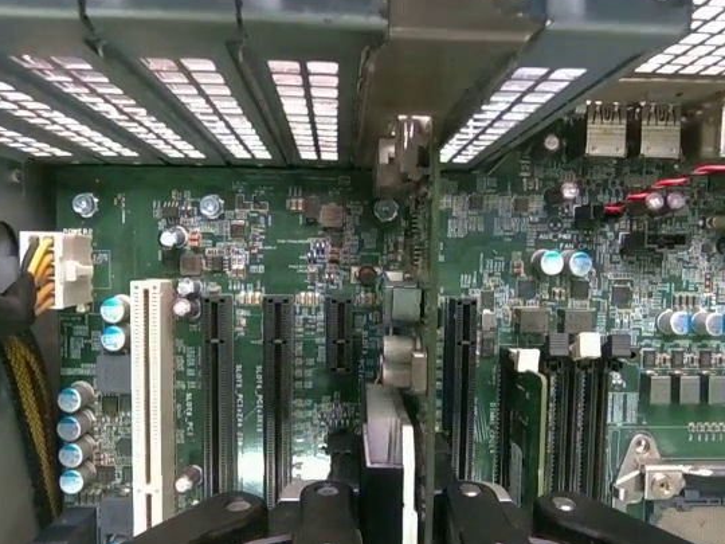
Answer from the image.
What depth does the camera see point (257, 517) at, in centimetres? Point (257, 517) has a depth from the camera of 9.6 centimetres.
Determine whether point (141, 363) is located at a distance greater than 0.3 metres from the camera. no
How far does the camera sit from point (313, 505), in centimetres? Measured from the camera, point (313, 505) is 10.0 centimetres away.
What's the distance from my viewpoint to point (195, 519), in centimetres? In this image, the depth of point (195, 519) is roughly 9.3 centimetres.
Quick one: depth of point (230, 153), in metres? The range from the camera to point (230, 153) is 0.159 metres.
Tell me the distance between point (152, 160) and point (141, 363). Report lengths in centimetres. The estimated distance from point (141, 363) to point (152, 160) is 6.4 centimetres.
